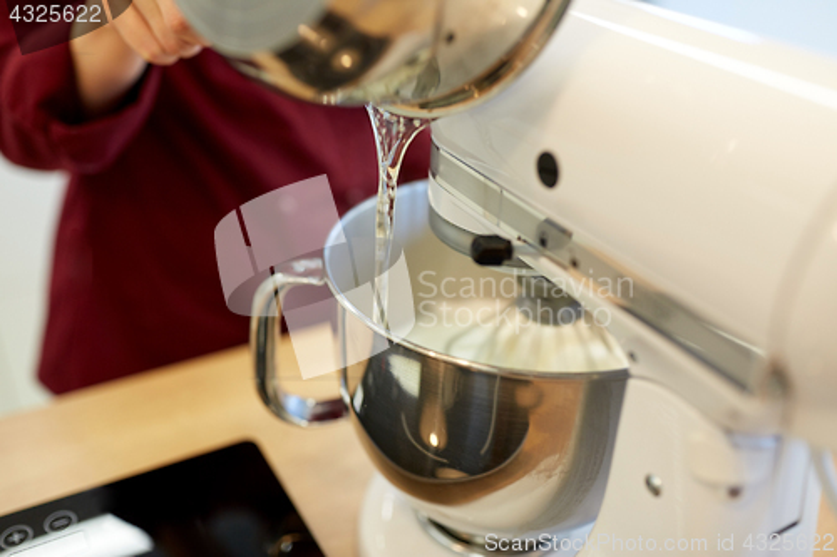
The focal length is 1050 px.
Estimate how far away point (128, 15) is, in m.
0.62
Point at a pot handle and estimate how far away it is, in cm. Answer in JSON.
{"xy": [270, 342], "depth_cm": 69.4}
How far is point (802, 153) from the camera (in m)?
0.42
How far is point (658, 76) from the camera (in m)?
0.46
